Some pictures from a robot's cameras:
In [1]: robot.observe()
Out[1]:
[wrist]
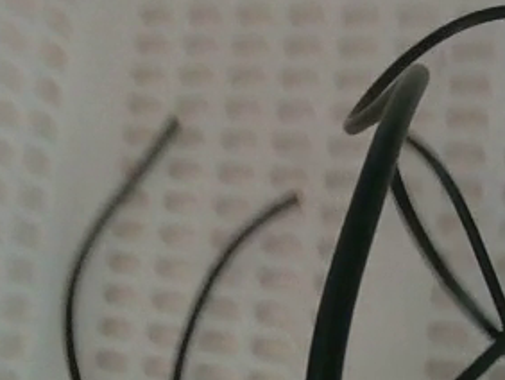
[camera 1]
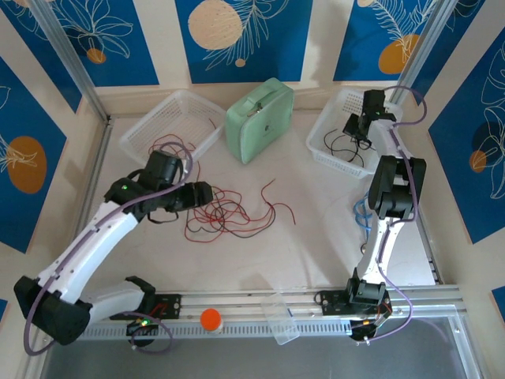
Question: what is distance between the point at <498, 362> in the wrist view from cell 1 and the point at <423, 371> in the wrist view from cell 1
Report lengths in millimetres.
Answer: The distance is about 19 millimeters.

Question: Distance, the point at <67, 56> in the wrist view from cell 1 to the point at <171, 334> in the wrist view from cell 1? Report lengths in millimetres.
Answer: The distance is about 86 millimeters.

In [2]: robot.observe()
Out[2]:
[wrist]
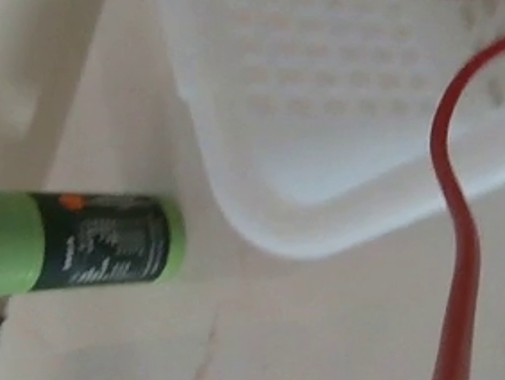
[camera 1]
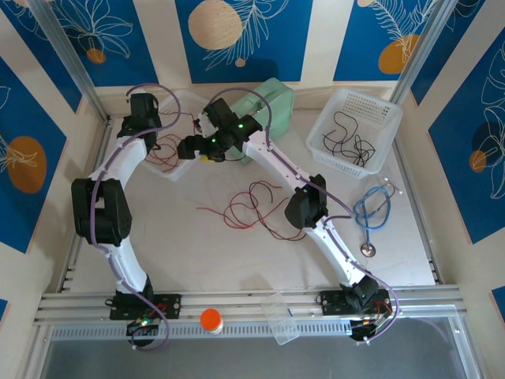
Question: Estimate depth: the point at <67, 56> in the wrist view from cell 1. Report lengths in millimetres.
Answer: Estimated at 210 millimeters.

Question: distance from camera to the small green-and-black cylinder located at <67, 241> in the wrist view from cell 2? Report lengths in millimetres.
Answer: That's 336 millimeters.

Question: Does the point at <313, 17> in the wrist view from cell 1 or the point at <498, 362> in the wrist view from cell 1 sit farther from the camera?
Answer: The point at <313, 17> in the wrist view from cell 1, it's more distant.

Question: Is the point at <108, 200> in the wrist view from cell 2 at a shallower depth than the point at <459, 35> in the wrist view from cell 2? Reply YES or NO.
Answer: NO

